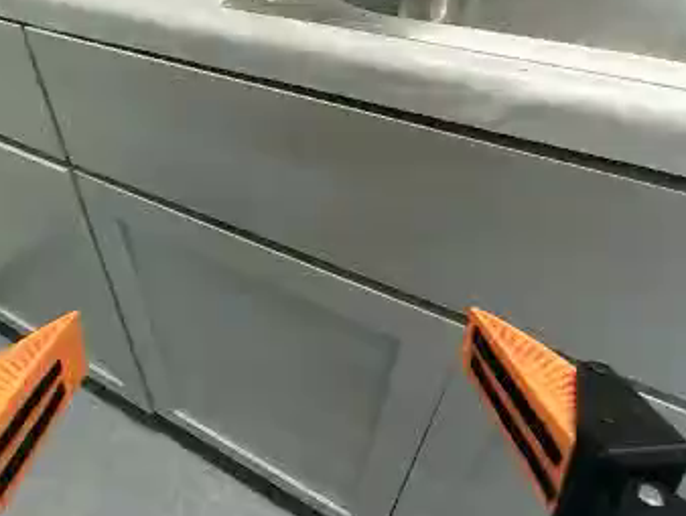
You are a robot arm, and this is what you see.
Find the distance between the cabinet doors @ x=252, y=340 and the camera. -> The distance between the lens and the cabinet doors @ x=252, y=340 is 59.1cm.
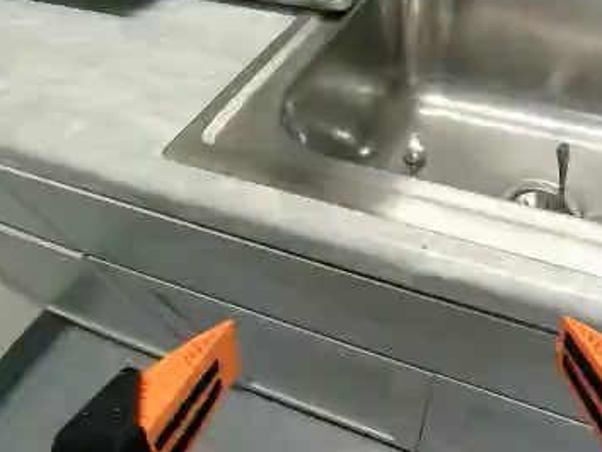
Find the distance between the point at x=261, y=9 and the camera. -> The distance between the lens and the point at x=261, y=9 is 48.3cm.
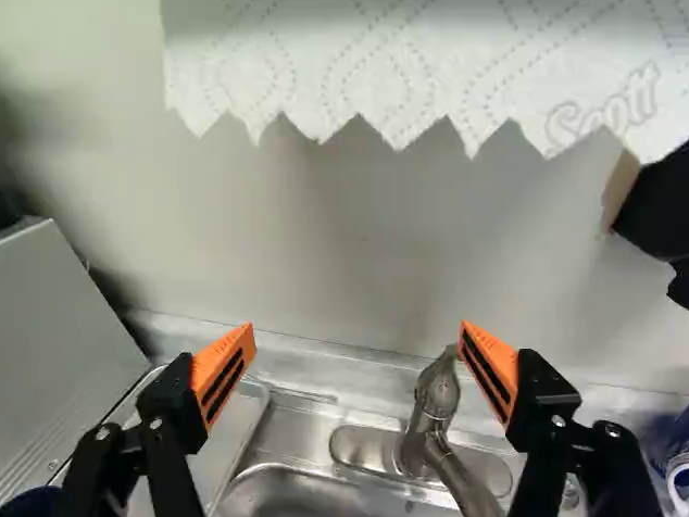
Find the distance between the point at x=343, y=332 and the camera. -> The distance between the lens and the point at x=343, y=332 is 42.0cm.
